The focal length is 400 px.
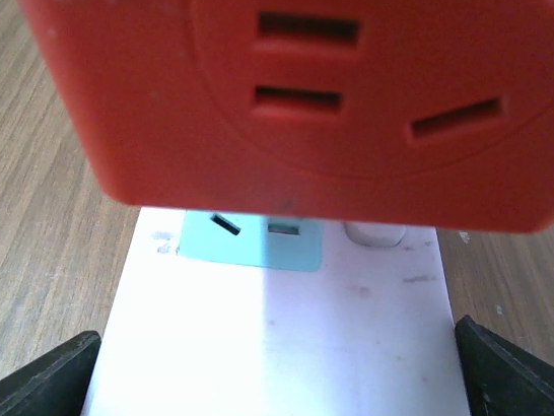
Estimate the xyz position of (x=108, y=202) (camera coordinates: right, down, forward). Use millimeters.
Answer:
(-57, -2, 134)

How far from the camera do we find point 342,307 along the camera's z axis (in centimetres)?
8.7

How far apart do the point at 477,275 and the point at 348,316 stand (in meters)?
0.071

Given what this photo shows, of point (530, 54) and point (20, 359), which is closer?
point (530, 54)

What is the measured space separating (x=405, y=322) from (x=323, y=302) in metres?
0.019

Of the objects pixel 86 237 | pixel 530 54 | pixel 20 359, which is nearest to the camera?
pixel 530 54

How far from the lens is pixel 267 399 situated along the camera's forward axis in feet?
0.250

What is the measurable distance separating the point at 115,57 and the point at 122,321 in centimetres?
6.3

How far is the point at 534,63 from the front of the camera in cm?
3.3

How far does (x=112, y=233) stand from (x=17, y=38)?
0.376 feet

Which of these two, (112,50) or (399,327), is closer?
(112,50)

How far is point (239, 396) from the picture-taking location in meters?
0.076

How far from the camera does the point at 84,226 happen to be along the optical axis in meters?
0.128

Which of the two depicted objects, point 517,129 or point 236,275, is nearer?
point 517,129

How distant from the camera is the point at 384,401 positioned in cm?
7.8

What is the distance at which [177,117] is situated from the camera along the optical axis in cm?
4.0

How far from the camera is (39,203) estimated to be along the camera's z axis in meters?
0.131

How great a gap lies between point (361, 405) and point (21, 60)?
7.29 inches

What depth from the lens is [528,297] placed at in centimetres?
13.2

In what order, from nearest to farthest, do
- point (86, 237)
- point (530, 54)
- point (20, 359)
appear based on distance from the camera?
point (530, 54) → point (20, 359) → point (86, 237)

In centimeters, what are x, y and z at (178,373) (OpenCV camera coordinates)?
(-2.0, 3.3, 7.8)

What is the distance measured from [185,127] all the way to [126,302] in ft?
0.187

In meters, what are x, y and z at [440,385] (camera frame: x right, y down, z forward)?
(0.034, 0.037, 0.081)
